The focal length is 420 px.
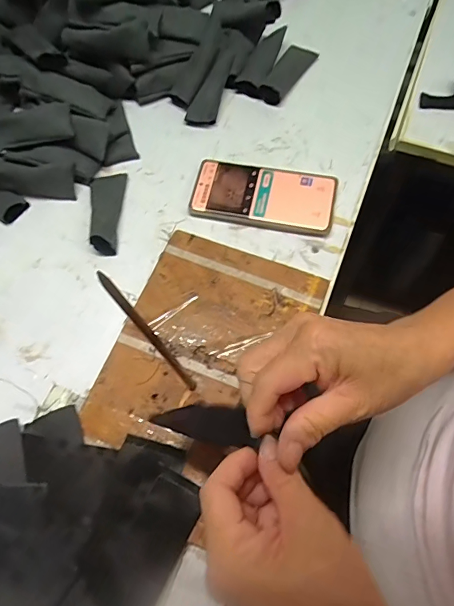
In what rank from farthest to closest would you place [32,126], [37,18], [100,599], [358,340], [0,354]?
[37,18] > [32,126] > [0,354] > [100,599] > [358,340]

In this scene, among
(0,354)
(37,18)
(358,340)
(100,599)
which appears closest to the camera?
(358,340)

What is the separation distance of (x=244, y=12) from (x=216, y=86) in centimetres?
9.6

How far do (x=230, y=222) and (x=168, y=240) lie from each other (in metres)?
0.073

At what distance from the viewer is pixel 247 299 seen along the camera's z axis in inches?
16.94

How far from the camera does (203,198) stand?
480 millimetres

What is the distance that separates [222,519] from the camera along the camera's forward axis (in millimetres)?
203

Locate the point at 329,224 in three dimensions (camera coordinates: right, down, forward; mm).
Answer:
(112, -85, 457)

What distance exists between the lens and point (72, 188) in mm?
501

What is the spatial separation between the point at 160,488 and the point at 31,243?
30.4cm

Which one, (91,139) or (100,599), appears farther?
(91,139)

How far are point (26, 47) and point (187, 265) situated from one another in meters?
0.325

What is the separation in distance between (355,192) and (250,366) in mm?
325

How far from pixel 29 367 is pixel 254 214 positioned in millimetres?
284

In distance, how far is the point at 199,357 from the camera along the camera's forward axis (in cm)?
41.0

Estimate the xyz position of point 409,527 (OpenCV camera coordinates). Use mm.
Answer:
(132, 163, 300)

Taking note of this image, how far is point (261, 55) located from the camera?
0.548 meters

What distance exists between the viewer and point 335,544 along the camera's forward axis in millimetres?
198

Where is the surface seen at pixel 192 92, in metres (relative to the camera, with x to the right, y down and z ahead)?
(-0.043, -0.265, 0.537)

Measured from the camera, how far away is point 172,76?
53.6 cm

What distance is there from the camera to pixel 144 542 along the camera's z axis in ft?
1.145

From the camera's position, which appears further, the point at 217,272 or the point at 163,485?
the point at 217,272
